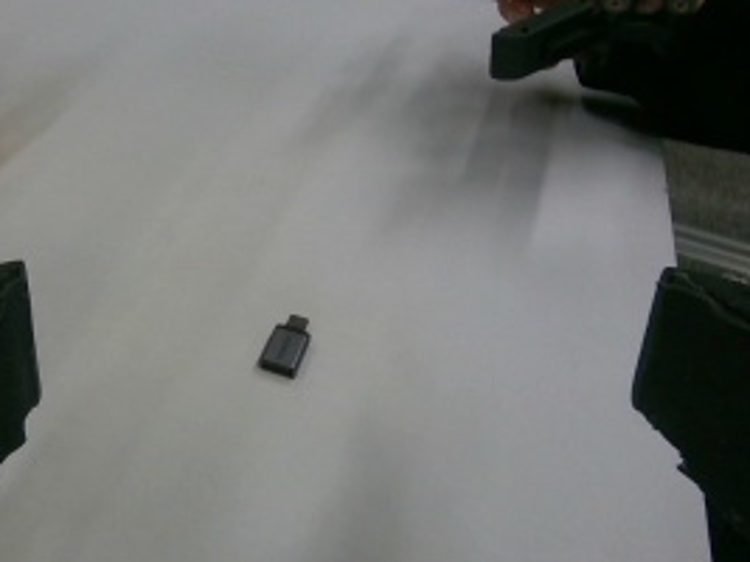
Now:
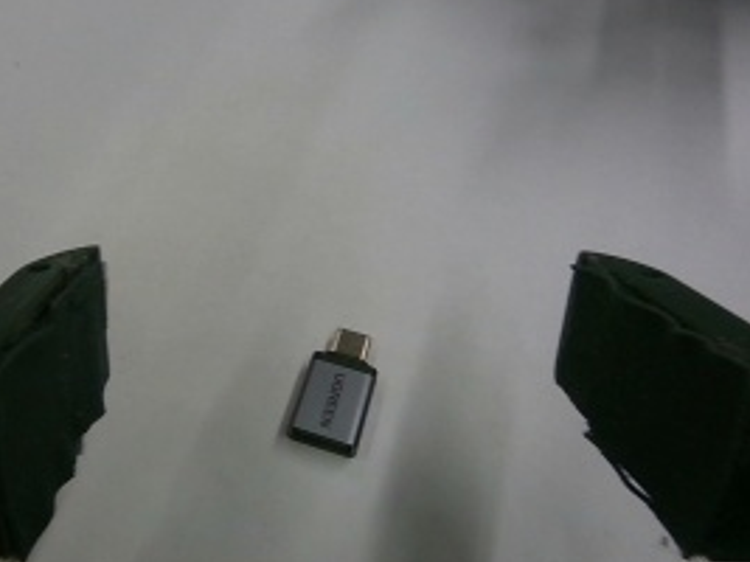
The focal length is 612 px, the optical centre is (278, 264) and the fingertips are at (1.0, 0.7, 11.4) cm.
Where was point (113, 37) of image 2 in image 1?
[163, 144]
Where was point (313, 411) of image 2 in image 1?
[273, 353]
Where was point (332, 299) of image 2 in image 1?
[288, 300]
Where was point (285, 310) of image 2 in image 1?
[260, 306]
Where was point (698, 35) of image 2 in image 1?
[534, 156]
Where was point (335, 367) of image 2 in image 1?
[287, 332]
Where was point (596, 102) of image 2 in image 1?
[460, 195]
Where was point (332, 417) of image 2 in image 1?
[283, 355]
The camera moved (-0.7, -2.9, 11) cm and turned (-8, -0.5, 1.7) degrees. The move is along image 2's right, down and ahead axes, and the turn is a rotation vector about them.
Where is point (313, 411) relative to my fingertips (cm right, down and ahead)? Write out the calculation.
Same point in image 1: (273, 353)
Lens distortion: small
Without the rotation = (273, 353) rotated by (8, 0.5, -1.7) degrees = (280, 267)
Shift in y = 267 - 411 = -144 px
Pixels from centre = 267 - 264 = 3 px
Depth = (focal length * move down - pixels from centre * move ahead) / shift = (612 * (-2.9) - 3 * 11) / (-144) = (-1774.8 - 33) / (-144) = -1807.8 / (-144) = 12.6 cm
Right of the camera = (x - centre x) * depth / focal length = (313 - 278) * 12.6 / 612 = 0.7 cm
Down from the camera = (y - centre y) * depth / focal length = (411 - 264) * 12.6 / 612 = 3.0 cm
Offset = (right, down, depth) - fingertips = (0.7, 3.0, 12.6) - (1.0, 0.7, 11.4) = (-0.3, 2.3, 1.2) cm
Would closing now pinch that exact spot? no
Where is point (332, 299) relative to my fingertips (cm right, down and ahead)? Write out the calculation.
Same point in image 1: (288, 300)
Lens distortion: small
Without the rotation = (288, 300) rotated by (8, 0.5, -1.7) degrees = (293, 214)
Shift in y = 214 - 299 = -85 px
Pixels from centre = 214 - 264 = -50 px
Depth = (focal length * move down - pixels from centre * move ahead) / shift = (612 * (-2.9) - (-50) * 11) / (-85) = (-1774.8 - (-550)) / (-85) = -1224.8 / (-85) = 14.4 cm
Right of the camera = (x - centre x) * depth / focal length = (332 - 278) * 14.4 / 612 = 1.3 cm
Down from the camera = (y - centre y) * depth / focal length = (299 - 264) * 14.4 / 612 = 0.8 cm
Offset = (right, down, depth) - fingertips = (1.3, 0.8, 14.4) - (1.0, 0.7, 11.4) = (0.3, 0.1, 3.0) cm
Would closing now pinch that exact spot? no
